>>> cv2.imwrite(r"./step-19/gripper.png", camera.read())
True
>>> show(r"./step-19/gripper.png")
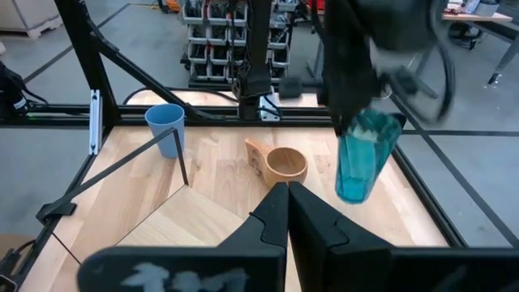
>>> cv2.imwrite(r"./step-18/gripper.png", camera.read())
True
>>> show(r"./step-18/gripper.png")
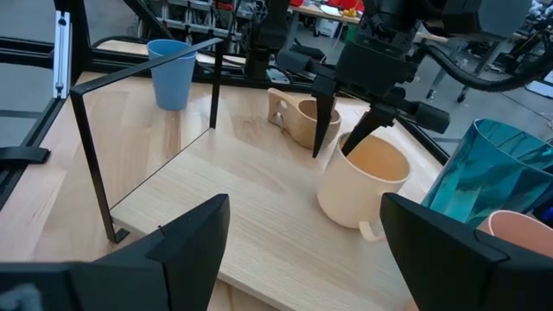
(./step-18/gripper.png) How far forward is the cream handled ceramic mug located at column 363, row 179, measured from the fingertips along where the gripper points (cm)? 15.7
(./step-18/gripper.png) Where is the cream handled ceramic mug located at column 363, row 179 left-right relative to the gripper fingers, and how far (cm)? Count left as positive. -7.4
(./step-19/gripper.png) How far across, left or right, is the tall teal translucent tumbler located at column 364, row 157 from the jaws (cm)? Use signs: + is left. -15.7
